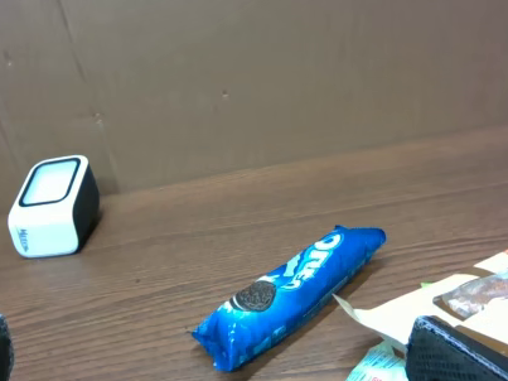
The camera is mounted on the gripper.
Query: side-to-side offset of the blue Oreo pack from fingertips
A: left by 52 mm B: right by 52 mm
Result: B
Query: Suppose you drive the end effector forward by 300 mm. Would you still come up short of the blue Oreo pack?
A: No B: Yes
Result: A
